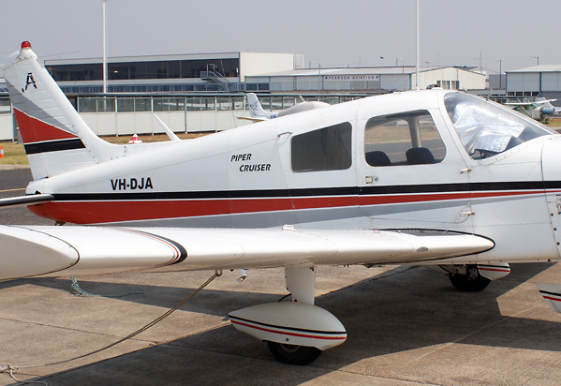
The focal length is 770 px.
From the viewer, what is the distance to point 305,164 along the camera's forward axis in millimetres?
7267

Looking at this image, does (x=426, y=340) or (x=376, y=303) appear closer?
(x=426, y=340)

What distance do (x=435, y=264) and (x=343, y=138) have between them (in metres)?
1.46

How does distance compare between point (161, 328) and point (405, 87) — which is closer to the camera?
point (161, 328)

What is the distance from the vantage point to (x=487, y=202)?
6.62 metres

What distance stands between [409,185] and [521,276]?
3.42 m

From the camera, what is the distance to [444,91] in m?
7.12

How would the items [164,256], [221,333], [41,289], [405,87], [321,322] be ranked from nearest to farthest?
[164,256], [321,322], [221,333], [41,289], [405,87]

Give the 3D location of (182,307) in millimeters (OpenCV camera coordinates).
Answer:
(-1084, 1267, 8455)

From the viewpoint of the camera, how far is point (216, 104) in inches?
2029

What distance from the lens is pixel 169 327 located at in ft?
25.2

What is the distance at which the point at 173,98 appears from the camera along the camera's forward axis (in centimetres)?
4823

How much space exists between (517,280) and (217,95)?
43325 mm

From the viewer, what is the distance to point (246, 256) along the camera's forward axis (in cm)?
530

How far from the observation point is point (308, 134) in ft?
23.9

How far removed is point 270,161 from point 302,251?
1986 millimetres

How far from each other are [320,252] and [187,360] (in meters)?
1.74

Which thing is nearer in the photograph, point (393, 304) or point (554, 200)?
point (554, 200)

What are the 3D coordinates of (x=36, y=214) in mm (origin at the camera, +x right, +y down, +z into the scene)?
(-2882, 251, 9135)

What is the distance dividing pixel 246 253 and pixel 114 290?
14.9 ft

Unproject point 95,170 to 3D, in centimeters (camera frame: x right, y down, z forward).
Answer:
(-210, -26, 873)

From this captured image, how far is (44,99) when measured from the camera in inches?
372

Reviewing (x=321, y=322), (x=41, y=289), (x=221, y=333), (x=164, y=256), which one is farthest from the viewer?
(x=41, y=289)
